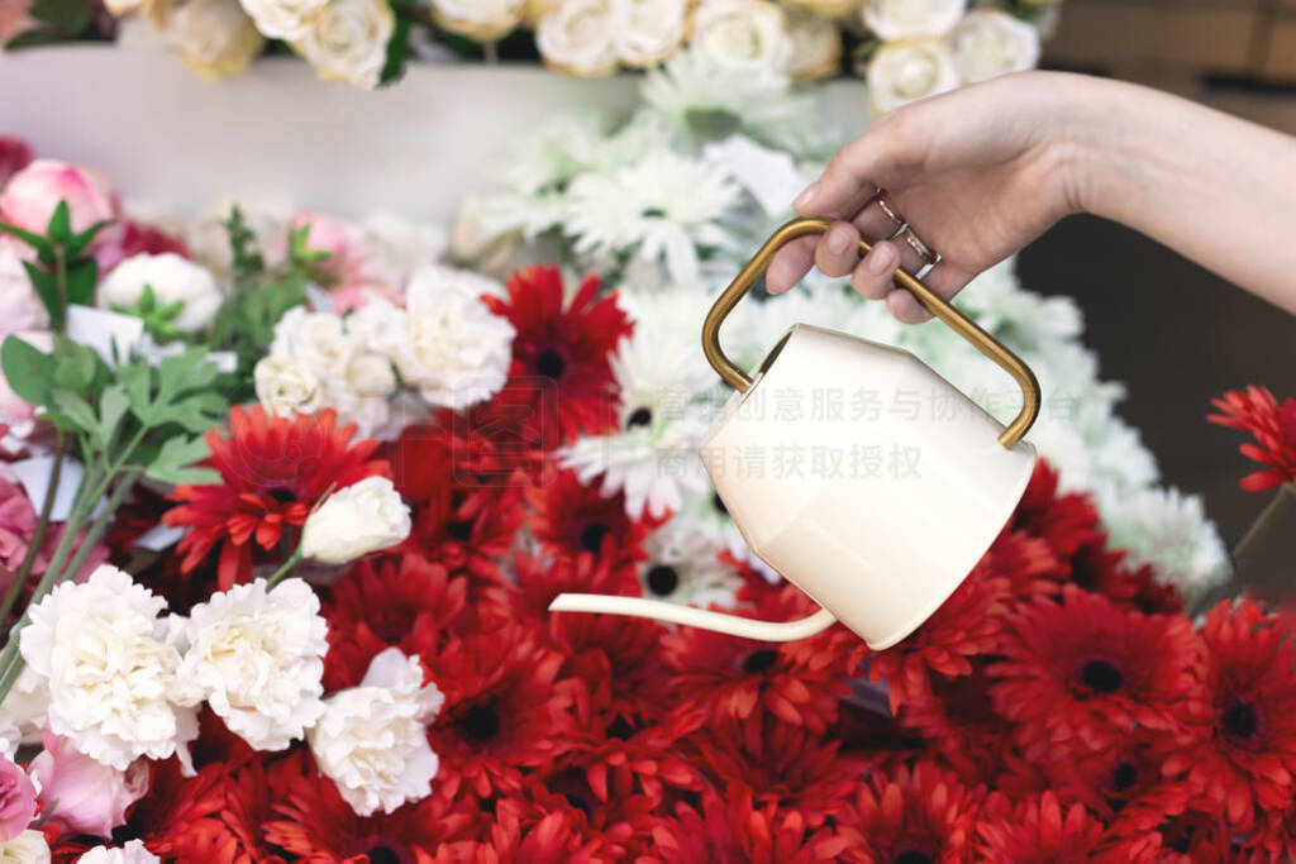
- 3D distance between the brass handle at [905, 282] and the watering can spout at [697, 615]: 15.9 centimetres
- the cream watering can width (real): 13.7 centimetres
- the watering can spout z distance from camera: 56.3 centimetres
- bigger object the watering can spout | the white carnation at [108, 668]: the watering can spout
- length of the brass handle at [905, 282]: 12.6 centimetres
